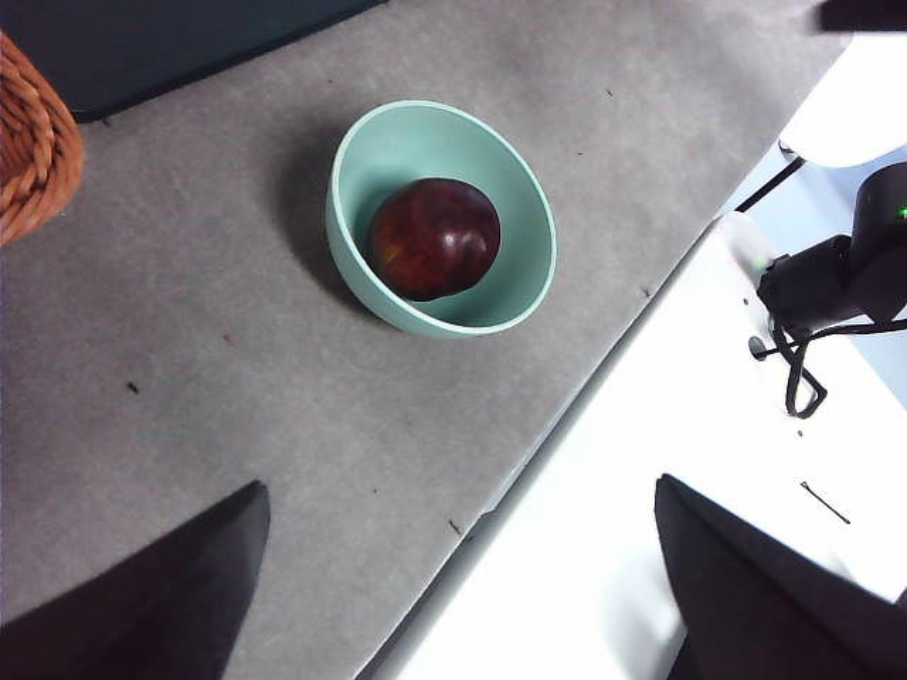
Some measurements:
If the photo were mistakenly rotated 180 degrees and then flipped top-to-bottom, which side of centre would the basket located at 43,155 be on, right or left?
Right

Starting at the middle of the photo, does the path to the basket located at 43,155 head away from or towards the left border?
Towards

